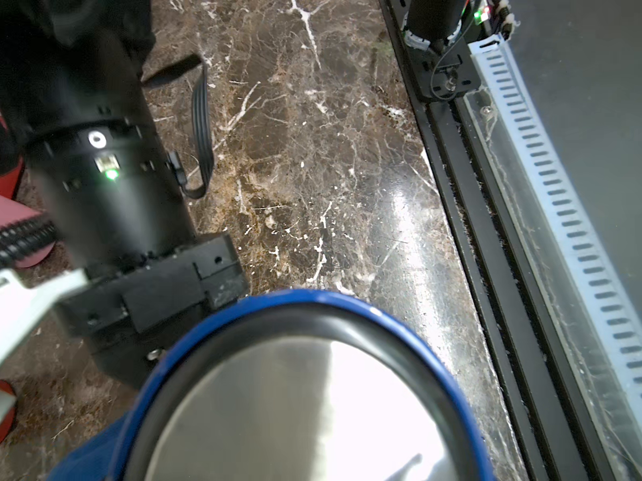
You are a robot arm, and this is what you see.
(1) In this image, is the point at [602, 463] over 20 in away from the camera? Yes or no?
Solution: No.
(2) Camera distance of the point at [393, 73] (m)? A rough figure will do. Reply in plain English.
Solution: Along the camera's viewing axis, the point at [393, 73] is 0.36 m out.
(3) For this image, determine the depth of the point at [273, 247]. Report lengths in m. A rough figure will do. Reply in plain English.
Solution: The point at [273, 247] appears at a camera distance of 0.30 m.
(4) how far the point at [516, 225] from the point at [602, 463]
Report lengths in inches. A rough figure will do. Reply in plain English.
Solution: The point at [516, 225] and the point at [602, 463] sit about 8 in from each other.
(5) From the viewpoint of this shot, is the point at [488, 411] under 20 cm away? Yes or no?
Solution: No.
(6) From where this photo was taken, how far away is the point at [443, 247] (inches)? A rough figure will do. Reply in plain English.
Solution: The point at [443, 247] sits 12 in from the camera.
